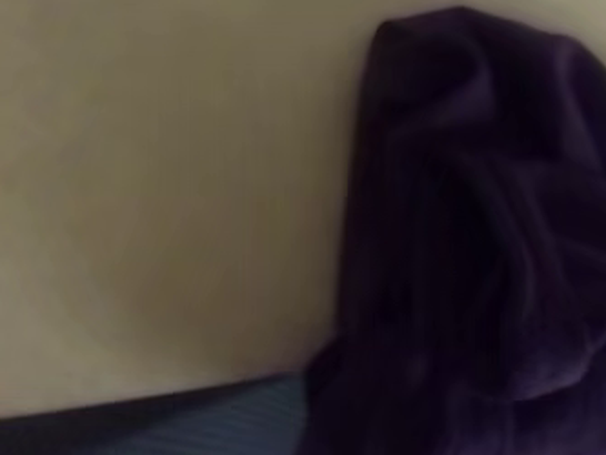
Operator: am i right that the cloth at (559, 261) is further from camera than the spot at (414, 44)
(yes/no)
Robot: No
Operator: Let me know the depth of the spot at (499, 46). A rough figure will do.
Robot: About 164mm
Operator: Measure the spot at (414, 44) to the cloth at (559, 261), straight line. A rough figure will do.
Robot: About 75mm
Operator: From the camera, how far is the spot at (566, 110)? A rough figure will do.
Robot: About 157mm
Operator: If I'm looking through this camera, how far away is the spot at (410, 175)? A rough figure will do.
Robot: About 151mm
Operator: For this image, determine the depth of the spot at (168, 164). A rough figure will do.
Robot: About 168mm
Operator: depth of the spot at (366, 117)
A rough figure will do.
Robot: About 176mm
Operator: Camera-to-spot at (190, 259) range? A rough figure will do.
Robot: About 164mm
